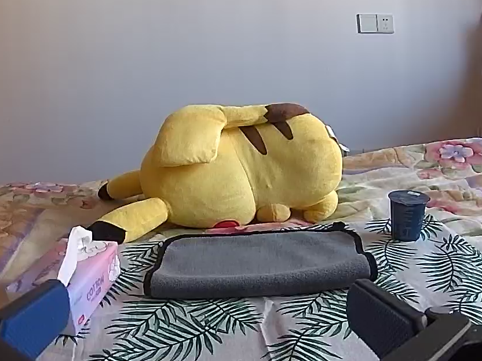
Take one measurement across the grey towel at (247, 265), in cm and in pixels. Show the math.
Real size ~ 28.6 cm
Edges: (149, 271), (367, 259)
Apparent size = sqrt((367 - 149)**2 + (271 - 259)**2) = 218 px
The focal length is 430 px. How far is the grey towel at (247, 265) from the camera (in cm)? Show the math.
Depth = focal length * real size / apparent size = 430 * 28.6 / 218 = 56.4 cm
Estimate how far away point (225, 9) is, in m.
1.699
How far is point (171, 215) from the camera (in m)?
0.776
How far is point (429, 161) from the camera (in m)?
1.050
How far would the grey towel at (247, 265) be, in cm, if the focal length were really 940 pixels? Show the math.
Depth = focal length * real size / apparent size = 940 * 28.6 / 218 = 123.3 cm
